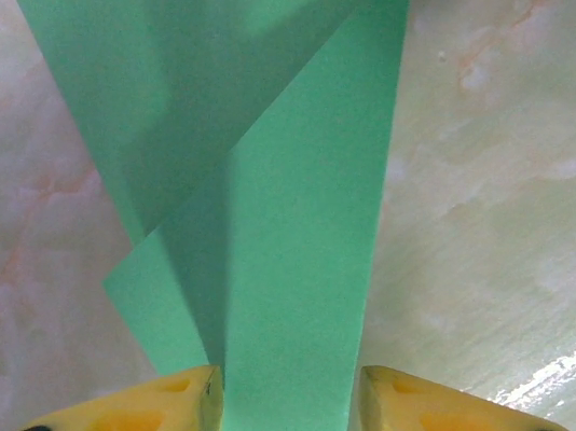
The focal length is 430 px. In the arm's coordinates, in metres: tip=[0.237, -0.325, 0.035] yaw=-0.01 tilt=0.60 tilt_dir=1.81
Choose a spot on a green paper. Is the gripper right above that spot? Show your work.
Green paper: pixel (168, 60)
Where the gripper would land: (293, 355)
Gap right in the image ≈ -0.041 m
Gap up in the image ≈ 0.081 m
Image right, in the arm's axes = (cos(yaw), sin(yaw)) = (cos(-0.01), sin(-0.01)) = (1.000, -0.010)
Image up, in the arm's axes = (-sin(yaw), cos(yaw)) = (0.010, 1.000)
Move = gap right × image right + gap up × image up = -0.041 × (1.000, -0.010) + 0.081 × (0.010, 1.000) = (-0.040, 0.081) m
Goal = tip + move = (0.237, -0.325) + (-0.040, 0.081) = (0.197, -0.244) m
Length of the move = √((-0.040)² + 0.081²) = 0.090 m
Lined up (within 0.02 m)? 0.090 ≥ 0.02, so no
